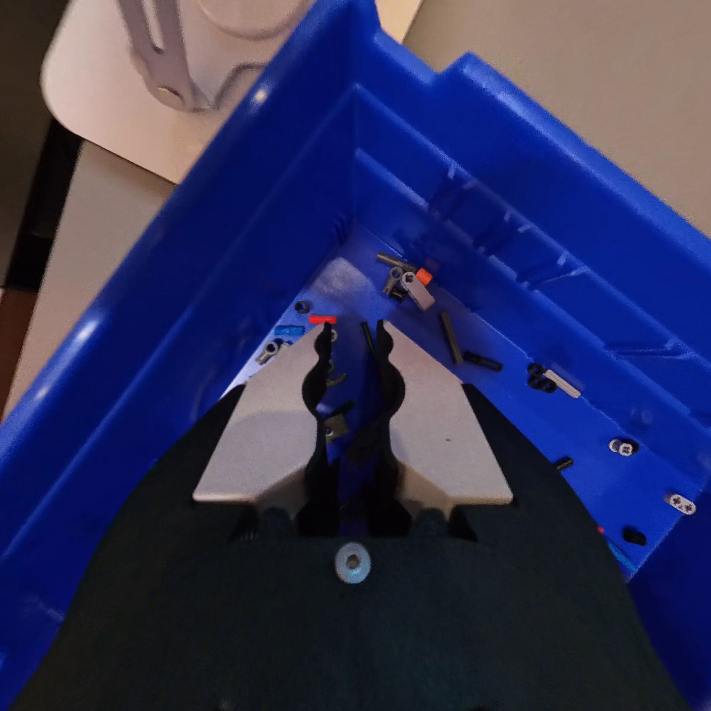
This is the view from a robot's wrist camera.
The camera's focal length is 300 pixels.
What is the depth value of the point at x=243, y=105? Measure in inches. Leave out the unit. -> 2.8
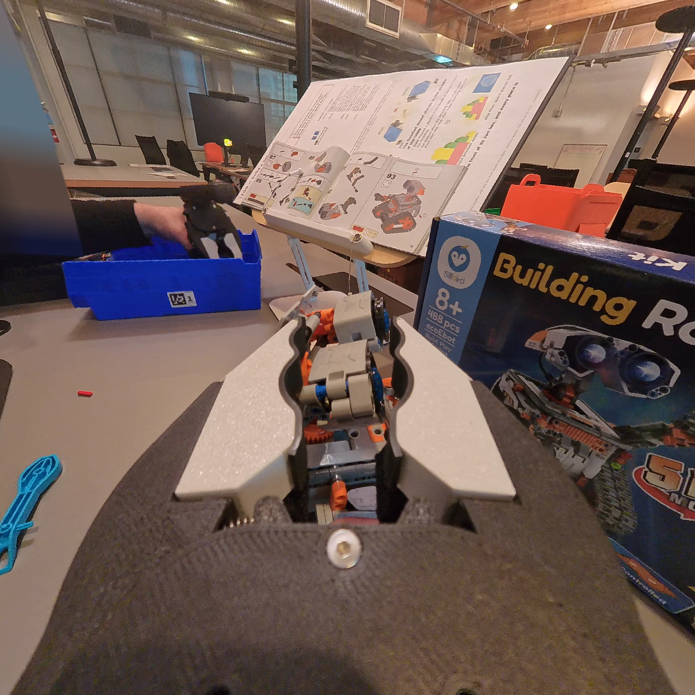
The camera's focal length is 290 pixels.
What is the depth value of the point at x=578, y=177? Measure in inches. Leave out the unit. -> 188.8
